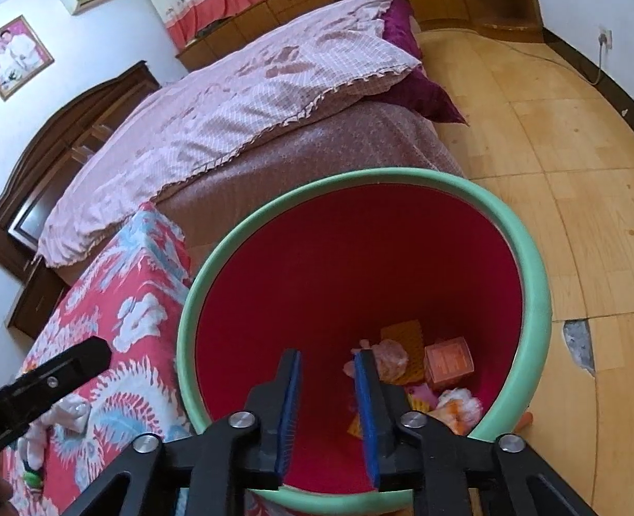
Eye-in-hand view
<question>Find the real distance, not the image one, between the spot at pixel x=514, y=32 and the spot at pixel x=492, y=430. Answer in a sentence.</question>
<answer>They're about 227.4 centimetres apart.</answer>
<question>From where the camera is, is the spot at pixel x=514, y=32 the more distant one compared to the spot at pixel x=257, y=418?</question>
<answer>Yep.</answer>
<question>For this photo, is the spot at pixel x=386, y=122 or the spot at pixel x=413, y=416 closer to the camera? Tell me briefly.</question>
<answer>The spot at pixel x=413, y=416, by the look of it.</answer>
